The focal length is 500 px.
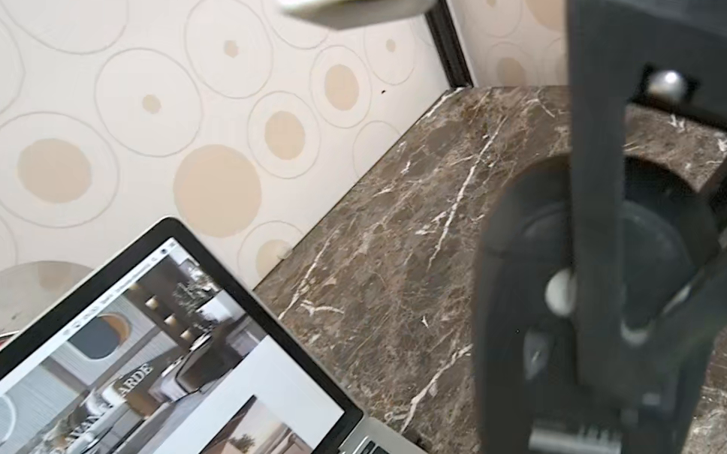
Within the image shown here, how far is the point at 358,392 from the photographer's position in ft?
1.492

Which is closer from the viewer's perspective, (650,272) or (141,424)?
(650,272)

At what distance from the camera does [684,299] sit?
0.090m

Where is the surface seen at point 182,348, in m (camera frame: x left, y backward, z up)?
(0.113, -0.362, -0.077)

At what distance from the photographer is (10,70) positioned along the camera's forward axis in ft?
1.832

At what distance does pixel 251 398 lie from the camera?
1.243 ft

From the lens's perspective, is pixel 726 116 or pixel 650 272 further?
pixel 650 272

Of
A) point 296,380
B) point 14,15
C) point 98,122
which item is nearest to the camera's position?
point 296,380

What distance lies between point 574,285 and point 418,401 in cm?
33.3

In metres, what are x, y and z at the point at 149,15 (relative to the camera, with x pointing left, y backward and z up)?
(0.211, -0.620, 0.202)

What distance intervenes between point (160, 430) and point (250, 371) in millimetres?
62

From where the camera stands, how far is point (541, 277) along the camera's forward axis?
0.108 meters

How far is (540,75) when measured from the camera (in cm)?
77.5

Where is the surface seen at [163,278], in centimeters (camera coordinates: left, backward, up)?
(12.2, -36.1, -3.3)

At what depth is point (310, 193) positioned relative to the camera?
2.445ft

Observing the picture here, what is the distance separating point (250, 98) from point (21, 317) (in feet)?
1.231

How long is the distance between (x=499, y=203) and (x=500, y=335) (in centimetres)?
2.9

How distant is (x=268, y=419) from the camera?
1.258 feet

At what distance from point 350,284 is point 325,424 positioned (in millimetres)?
195

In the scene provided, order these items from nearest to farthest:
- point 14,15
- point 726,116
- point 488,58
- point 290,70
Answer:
point 726,116 → point 14,15 → point 290,70 → point 488,58

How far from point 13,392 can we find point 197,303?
0.329ft

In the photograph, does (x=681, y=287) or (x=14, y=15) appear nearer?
(x=681, y=287)

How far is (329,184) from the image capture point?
75.9 cm
